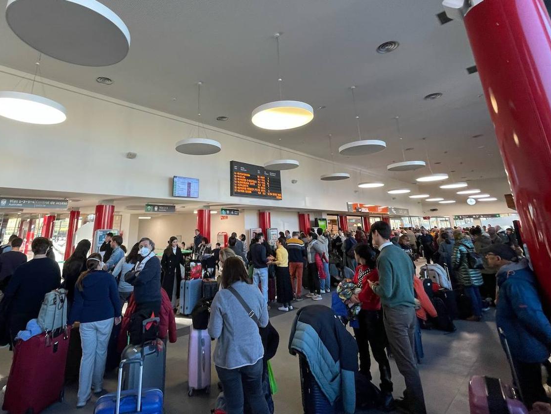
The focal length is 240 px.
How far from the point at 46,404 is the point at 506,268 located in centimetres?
419

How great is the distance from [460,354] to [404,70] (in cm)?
567

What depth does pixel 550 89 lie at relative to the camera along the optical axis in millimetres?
1052

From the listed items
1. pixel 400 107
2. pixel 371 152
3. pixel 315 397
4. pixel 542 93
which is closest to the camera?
pixel 542 93

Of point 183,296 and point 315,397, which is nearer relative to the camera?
point 315,397

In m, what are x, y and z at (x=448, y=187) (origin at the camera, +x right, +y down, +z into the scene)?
(8.64, -0.97, 12.15)

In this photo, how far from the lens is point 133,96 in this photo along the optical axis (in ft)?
20.3

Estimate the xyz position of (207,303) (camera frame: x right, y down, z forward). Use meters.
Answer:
(-0.74, 1.06, 2.67)

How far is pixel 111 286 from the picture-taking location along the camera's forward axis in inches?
105

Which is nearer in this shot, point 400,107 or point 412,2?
point 412,2

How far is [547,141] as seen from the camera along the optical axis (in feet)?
3.37

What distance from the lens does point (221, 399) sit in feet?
6.79

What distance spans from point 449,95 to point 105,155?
9.20m

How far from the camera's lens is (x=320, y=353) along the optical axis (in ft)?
6.65

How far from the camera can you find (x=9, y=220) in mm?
10137

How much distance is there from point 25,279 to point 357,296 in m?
3.53

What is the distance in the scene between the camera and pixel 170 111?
7045mm

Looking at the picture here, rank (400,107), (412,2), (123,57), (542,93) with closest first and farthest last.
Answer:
1. (542,93)
2. (123,57)
3. (412,2)
4. (400,107)

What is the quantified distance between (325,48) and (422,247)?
32.8 ft

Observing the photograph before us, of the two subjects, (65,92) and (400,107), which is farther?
(400,107)

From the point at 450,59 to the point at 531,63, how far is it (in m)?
5.69

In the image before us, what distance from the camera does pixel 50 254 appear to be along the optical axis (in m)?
4.89

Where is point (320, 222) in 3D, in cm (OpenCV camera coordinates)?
(238, 80, 1298)
